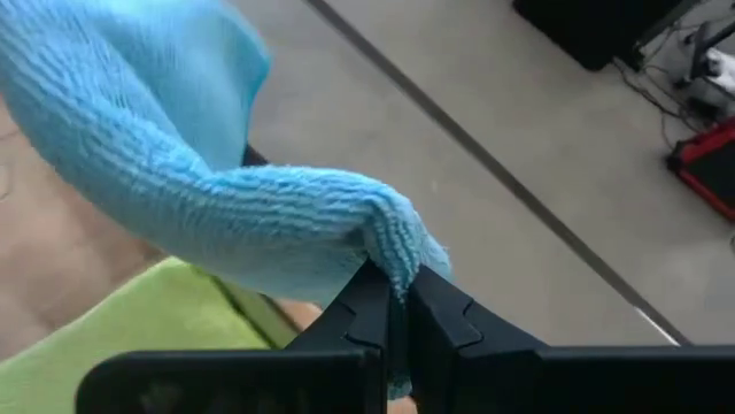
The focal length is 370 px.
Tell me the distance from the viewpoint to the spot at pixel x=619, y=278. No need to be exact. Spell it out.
five feet
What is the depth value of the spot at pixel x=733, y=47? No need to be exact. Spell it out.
eight feet
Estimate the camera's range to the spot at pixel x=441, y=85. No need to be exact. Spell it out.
five feet
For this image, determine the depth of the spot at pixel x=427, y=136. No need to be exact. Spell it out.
five feet
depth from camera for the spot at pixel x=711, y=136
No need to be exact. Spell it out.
six feet
